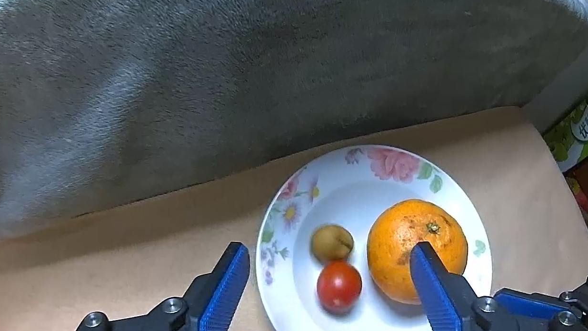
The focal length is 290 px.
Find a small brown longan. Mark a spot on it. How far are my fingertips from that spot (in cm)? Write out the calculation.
Where the fingertips would meet: pixel (334, 245), depth ≈ 13.1 cm
Small brown longan: pixel (331, 242), depth ≈ 19.0 cm
Ahead = object depth - fingertip depth = 19.0 - 13.1 = 5.9 cm
Right of the fingertips ≈ -0.2 cm
Down from the fingertips ≈ 1.4 cm
Distance = sqrt(ahead^2 + right^2 + down^2) = sqrt(5.9^2 + (-0.2)^2 + 1.4^2) = 6.1 cm
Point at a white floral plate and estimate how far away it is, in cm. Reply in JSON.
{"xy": [284, 311], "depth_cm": 16.1}
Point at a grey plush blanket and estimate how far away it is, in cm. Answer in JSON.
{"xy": [240, 20], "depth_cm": 10.0}
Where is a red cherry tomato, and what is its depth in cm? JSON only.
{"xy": [338, 285], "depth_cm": 17.2}
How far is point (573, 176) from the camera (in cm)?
55.5
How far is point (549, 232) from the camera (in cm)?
26.6
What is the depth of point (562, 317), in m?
0.061
